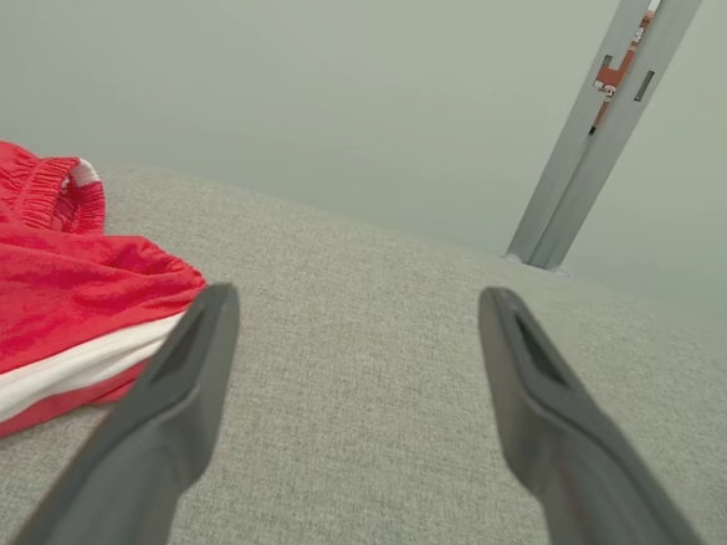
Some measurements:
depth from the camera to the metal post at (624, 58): 67.5 cm
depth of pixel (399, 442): 26.4 cm
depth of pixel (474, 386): 31.0 cm
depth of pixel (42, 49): 69.9 cm
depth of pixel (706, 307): 81.7 cm
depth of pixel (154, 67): 70.2 cm
